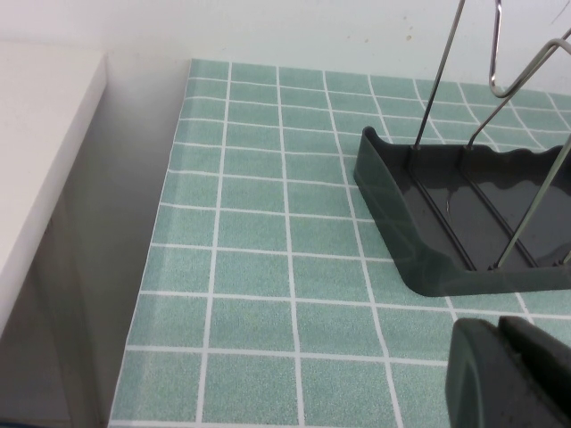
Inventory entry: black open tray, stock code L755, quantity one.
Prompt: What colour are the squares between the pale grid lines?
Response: The squares are a muted green.

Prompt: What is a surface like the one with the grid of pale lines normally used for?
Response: Working or placing things on

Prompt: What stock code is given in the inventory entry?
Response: The stock code is L755.

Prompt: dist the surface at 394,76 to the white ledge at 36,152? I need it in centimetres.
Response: Approximately 39.4 centimeters.

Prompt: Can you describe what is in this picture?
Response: A dark open tray with metal rods over it sits on a tiled-looking surface with pale grid lines, with a white ledge on the left and a dark object in the bottom right corner.

